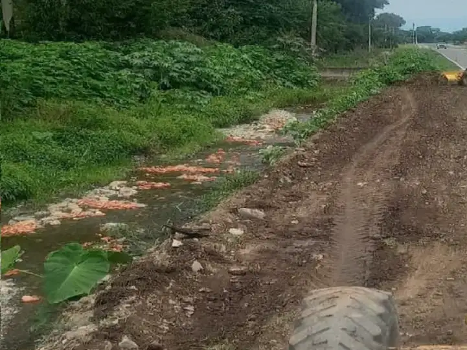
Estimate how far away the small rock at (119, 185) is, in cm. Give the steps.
Endpoints: (109, 184), (126, 184)
Actual size ≈ 28.9 cm
Apparent size = 126 − 109 = 17 px
Focal length ≈ 760 px
Depth = focal length × actual size / apparent size = 760 × 28.9 / 17 = 1292.0 cm
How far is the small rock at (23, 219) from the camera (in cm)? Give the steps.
Endpoints: (12, 219), (34, 218)
Actual size ≈ 28.7 cm
Apparent size = √((34 − 12)² + (219 − 218)²) = 22 px
Depth = focal length × actual size / apparent size = 760 × 28.7 / 22 = 991.5 cm
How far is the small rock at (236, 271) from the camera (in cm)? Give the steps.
Endpoints: (228, 270), (247, 271)
Actual size ≈ 18.9 cm
Apparent size = √((247 − 228)² + (271 − 270)²) = 19 px
Depth = focal length × actual size / apparent size = 760 × 18.9 / 19 = 756.0 cm
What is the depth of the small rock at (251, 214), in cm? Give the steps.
Endpoints: (237, 211), (265, 215)
Actual size ≈ 35.2 cm
Apparent size = √((265 − 237)² + (215 − 211)²) = 28 px
Depth = focal length × actual size / apparent size = 760 × 35.2 / 28 = 955.4 cm
